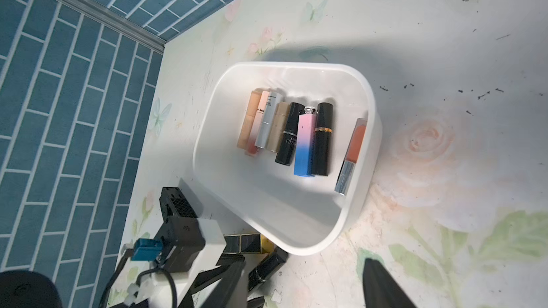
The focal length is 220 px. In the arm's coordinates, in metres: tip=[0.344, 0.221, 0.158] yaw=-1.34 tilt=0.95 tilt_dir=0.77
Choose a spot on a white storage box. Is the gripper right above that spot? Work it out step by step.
White storage box: at (295, 209)
Where the gripper would land: (392, 243)
Error right in the image ≈ -0.115 m
Error up in the image ≈ 0.031 m
Image right, in the arm's axes = (cos(yaw), sin(yaw)) = (cos(-1.34), sin(-1.34)) = (0.229, -0.973)
Image up, in the arm's axes = (-sin(yaw), cos(yaw)) = (0.973, 0.229)
Move = error right · image right + error up · image up = -0.115 · (0.229, -0.973) + 0.031 · (0.973, 0.229) = (0.004, 0.119) m
Goal = tip + move = (0.344, 0.221) + (0.004, 0.119) = (0.348, 0.340) m
Distance to move = √(0.004² + 0.119²) = 0.119 m
Lined up (within 0.02 m)? 0.119 ≥ 0.02, so no
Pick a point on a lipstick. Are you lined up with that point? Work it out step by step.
Lipstick: at (297, 108)
Where the gripper would land: (392, 243)
Error right in the image ≈ -0.098 m
Error up in the image ≈ 0.148 m
Image right, in the arm's axes = (cos(yaw), sin(yaw)) = (cos(-1.34), sin(-1.34)) = (0.229, -0.973)
Image up, in the arm's axes = (-sin(yaw), cos(yaw)) = (0.973, 0.229)
Move = error right · image right + error up · image up = -0.098 · (0.229, -0.973) + 0.148 · (0.973, 0.229) = (0.122, 0.129) m
Goal = tip + move = (0.344, 0.221) + (0.122, 0.129) = (0.466, 0.350) m
Distance to move = √(0.122² + 0.129²) = 0.178 m
Lined up (within 0.02 m)? 0.178 ≥ 0.02, so no
